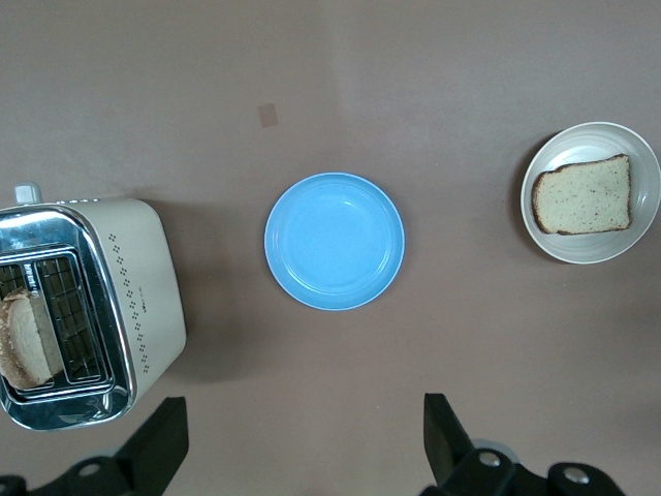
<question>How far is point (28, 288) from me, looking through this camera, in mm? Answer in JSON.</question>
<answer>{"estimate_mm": 419}</answer>
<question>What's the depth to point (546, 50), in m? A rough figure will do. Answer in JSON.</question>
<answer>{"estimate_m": 0.55}</answer>
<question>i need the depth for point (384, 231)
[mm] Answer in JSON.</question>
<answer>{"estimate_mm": 580}</answer>
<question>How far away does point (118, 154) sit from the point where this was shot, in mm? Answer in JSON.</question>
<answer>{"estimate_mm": 571}</answer>
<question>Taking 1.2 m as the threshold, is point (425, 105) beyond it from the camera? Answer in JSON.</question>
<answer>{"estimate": false}</answer>
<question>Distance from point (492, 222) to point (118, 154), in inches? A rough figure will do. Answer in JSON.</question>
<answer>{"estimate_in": 22}</answer>
